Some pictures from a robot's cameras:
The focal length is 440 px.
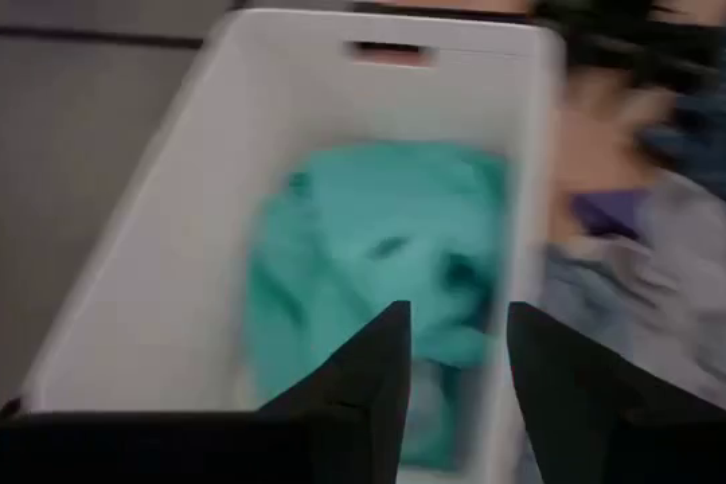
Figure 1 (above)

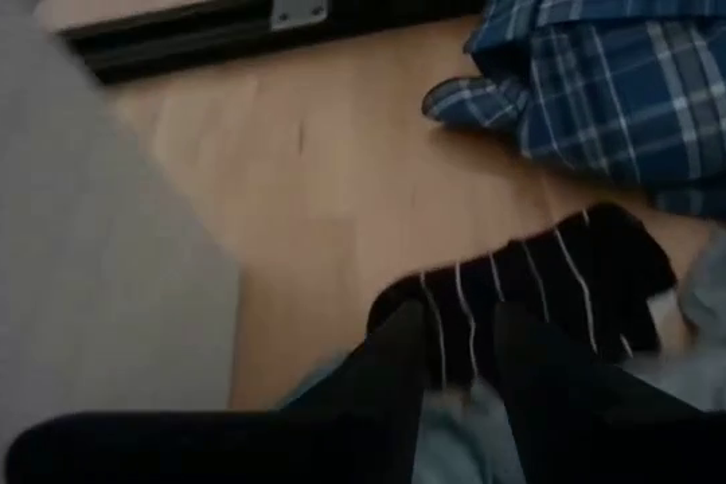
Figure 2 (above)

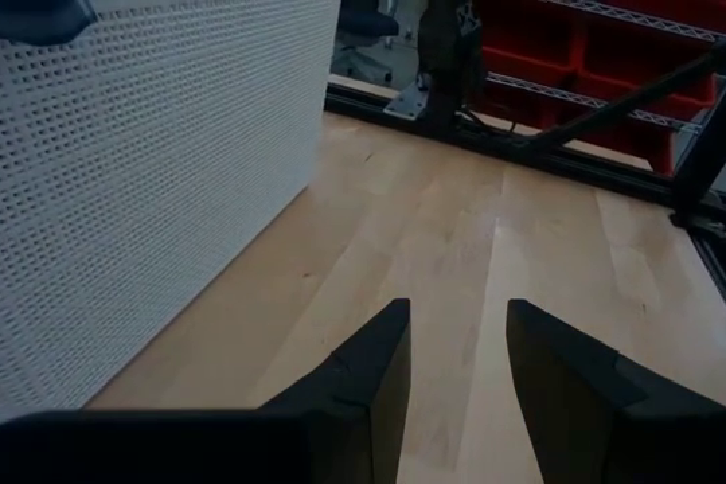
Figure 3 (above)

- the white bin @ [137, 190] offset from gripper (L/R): left 16 cm
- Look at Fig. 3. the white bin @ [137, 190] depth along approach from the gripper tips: 12 cm
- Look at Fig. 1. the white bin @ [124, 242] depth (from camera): 32 cm
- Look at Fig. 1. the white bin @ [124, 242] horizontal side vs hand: left
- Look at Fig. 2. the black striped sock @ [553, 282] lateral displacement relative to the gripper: right 6 cm
